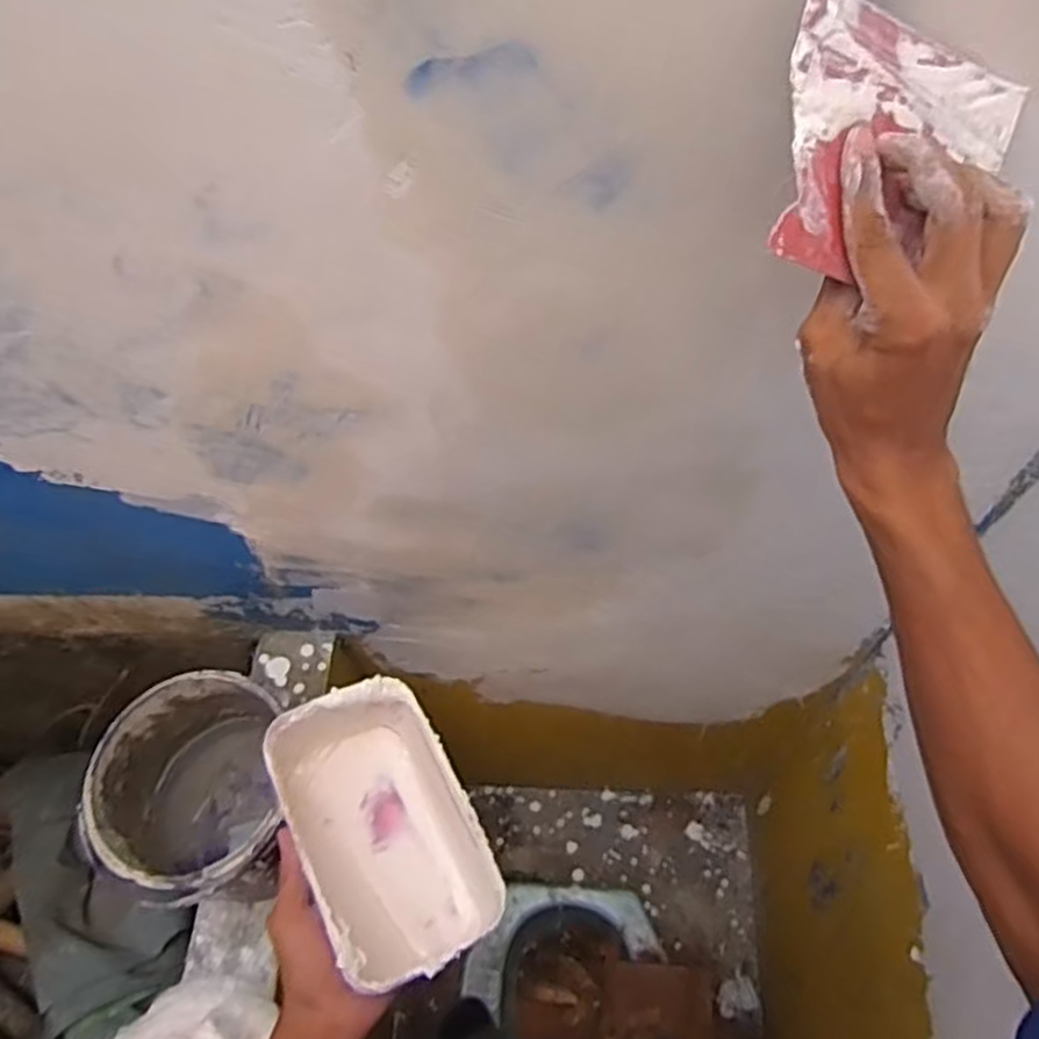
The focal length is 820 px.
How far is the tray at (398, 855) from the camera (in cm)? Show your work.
Opposite edges: (334, 688), (436, 974)
Actual size ≈ 21.0 cm
Size in pixels = √((436 - 334)² + (974 - 688)²) = 304 px
Depth = focal length · actual size / size in pixels = 820 · 21.0 / 304 = 56.6 cm
